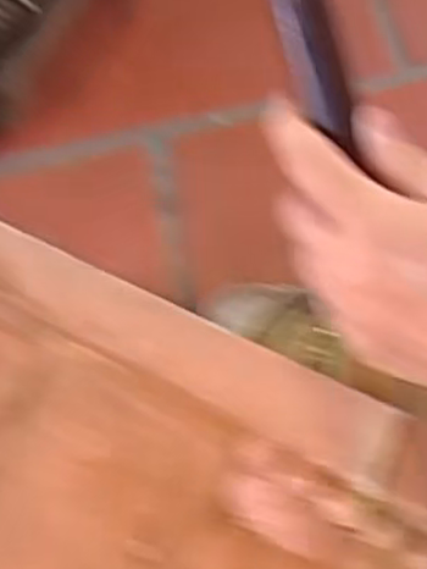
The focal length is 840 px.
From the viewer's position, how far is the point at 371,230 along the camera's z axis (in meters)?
0.300

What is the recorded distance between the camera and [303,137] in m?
0.320

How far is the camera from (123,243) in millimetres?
744

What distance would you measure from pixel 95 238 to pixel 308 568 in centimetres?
40.0

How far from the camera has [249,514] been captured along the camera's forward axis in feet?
1.398

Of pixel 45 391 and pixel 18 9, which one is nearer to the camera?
pixel 45 391

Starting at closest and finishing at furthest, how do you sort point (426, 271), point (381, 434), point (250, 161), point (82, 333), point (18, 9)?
point (426, 271)
point (381, 434)
point (82, 333)
point (18, 9)
point (250, 161)

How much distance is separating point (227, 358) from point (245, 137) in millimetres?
376

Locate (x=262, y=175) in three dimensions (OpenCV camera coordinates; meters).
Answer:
(0.044, -0.097, 0.743)

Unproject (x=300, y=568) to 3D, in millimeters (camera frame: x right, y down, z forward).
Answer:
(42, 129, 419)

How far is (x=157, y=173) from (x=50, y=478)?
14.45 inches

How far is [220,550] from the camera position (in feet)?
1.393

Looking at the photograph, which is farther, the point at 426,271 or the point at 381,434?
the point at 381,434

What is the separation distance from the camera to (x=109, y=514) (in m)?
0.441

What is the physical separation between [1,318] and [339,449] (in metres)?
0.195

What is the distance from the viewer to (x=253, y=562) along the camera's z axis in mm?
422

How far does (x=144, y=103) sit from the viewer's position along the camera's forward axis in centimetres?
78.7

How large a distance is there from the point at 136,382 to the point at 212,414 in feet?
0.143

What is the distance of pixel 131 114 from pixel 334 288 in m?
0.504

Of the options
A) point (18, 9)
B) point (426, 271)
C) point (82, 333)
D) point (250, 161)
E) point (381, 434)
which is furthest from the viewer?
point (250, 161)

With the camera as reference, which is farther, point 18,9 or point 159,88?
point 159,88

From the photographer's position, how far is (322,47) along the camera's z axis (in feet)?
1.057

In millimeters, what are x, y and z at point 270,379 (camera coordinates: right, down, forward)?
(28, 44, 421)
